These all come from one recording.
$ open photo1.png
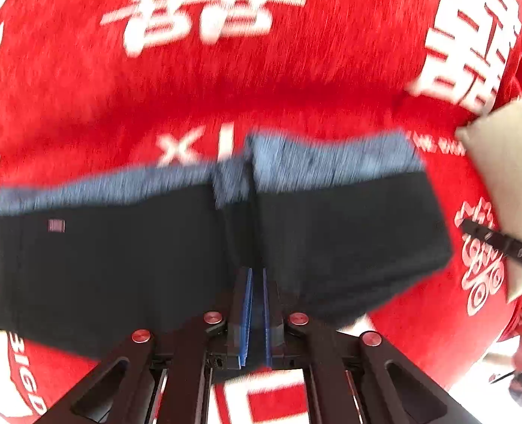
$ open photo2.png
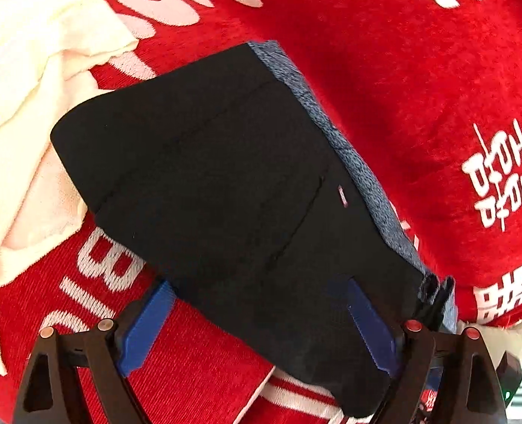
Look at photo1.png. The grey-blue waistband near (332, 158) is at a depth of 9 in.
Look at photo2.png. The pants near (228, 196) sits 5 in from the camera.
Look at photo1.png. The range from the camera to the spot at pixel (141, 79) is 8 in.
